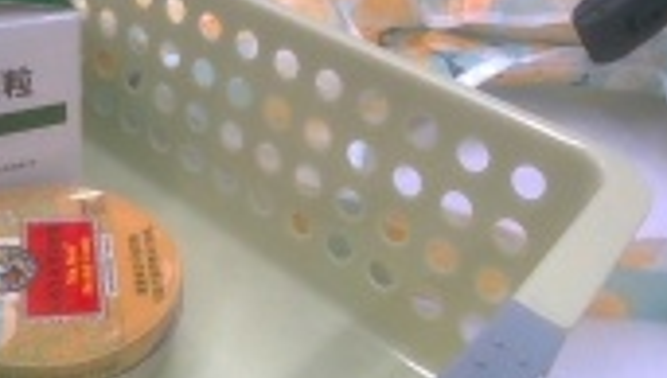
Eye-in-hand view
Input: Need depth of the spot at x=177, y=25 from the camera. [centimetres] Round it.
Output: 26
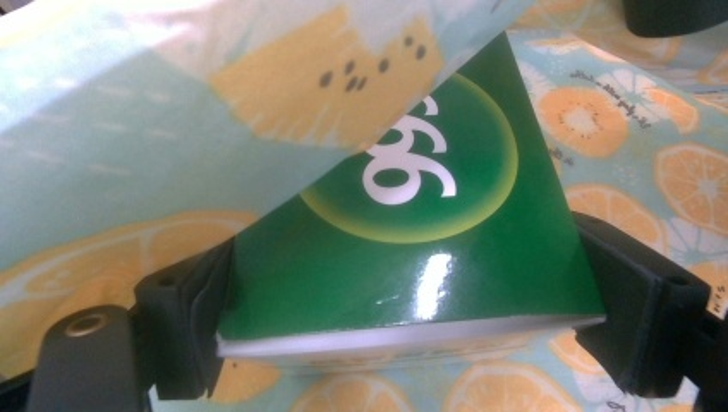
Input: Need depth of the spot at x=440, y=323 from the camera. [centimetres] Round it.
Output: 6
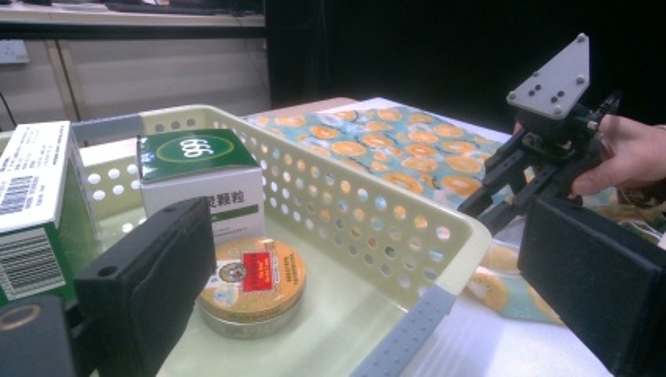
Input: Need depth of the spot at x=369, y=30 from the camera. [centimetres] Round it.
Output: 126
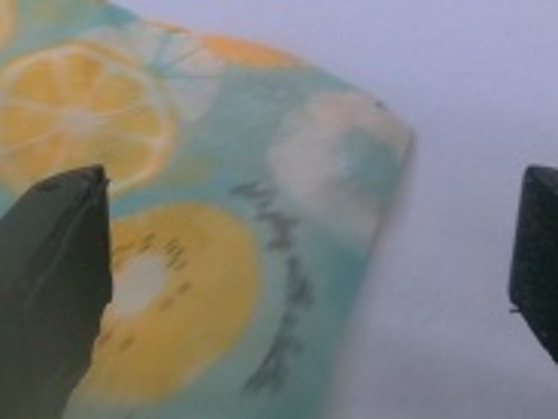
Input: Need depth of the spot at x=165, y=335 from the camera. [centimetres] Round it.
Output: 14
